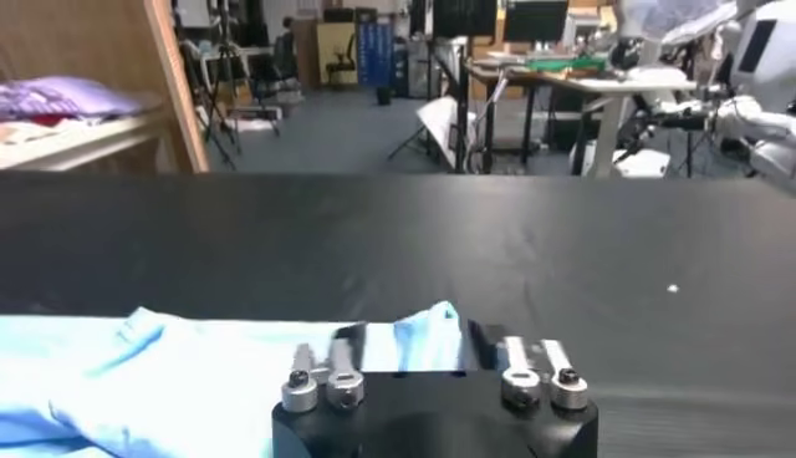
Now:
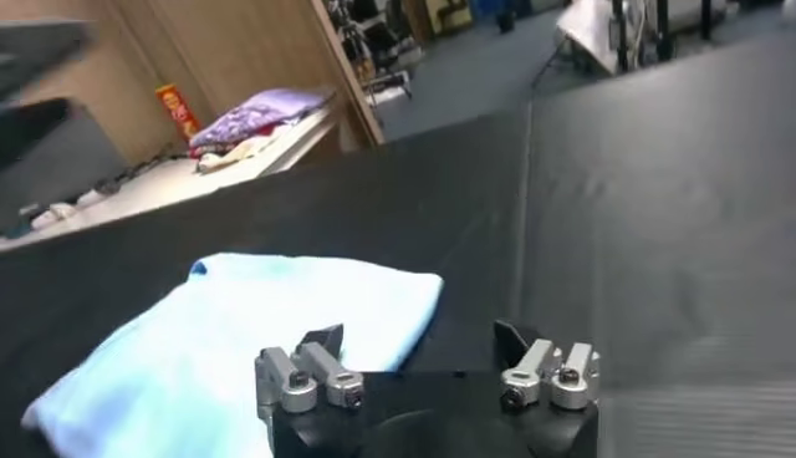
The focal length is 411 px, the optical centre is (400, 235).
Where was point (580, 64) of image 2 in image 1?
[431, 152]
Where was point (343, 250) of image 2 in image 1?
[13, 277]
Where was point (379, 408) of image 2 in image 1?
on the gripper
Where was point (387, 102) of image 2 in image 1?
[252, 132]
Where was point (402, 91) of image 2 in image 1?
[270, 126]
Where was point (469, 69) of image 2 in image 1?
[340, 126]
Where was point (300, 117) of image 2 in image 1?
[103, 118]
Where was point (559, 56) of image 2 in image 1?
[416, 140]
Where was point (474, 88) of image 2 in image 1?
[338, 145]
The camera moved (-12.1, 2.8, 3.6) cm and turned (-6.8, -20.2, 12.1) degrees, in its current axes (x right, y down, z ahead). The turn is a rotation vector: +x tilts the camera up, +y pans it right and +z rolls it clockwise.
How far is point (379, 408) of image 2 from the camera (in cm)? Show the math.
In image 1: it moves with the camera, so can't triangulate
Estimated depth ≈ 14.5 cm
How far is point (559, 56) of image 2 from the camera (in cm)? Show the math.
In image 1: (416, 140)
Lens distortion: small
With the camera's turn undone = (416, 140) rotated by (6.8, 20.2, -12.1) degrees = (543, 60)
Shift in x = 543 − 559 = -16 px
Pixels from centre = 543 − 400 = 143 px
Depth = (focal length × move right − pixels from centre × move ahead) / shift = (411 × (-12.1) − 143 × 3.6) / (-16) = (-4973.1 − 514.8) / (-16) = -5487.9 / (-16) = 343.0 cm
